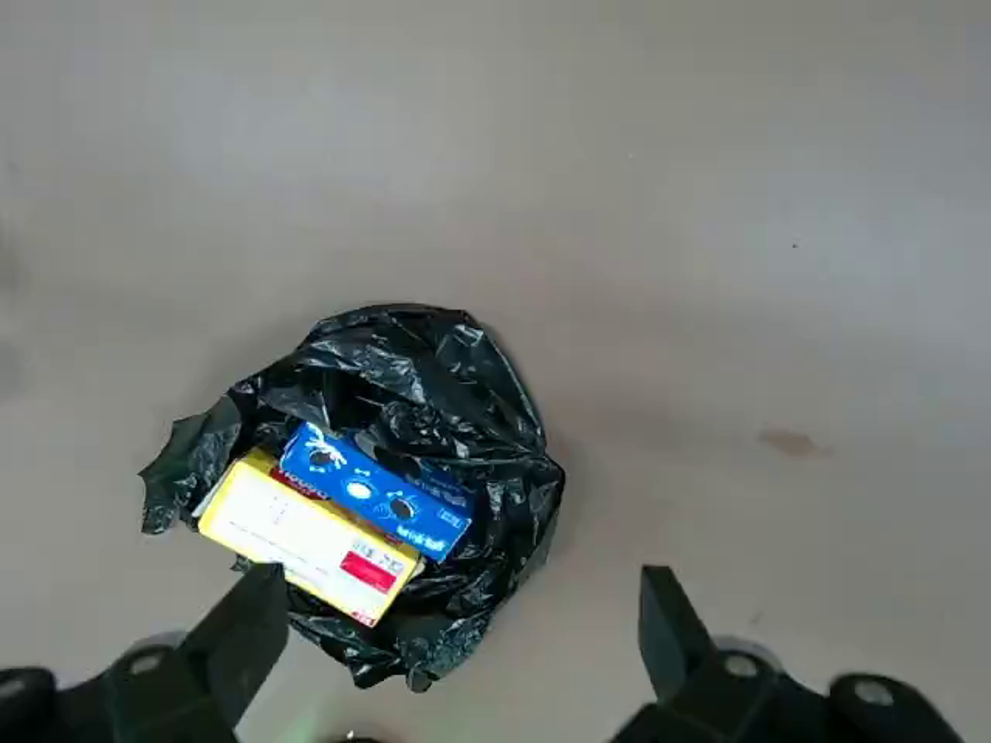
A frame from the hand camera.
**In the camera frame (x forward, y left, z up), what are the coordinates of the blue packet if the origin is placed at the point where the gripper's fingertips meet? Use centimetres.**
(38.9, 9.9, -4.8)

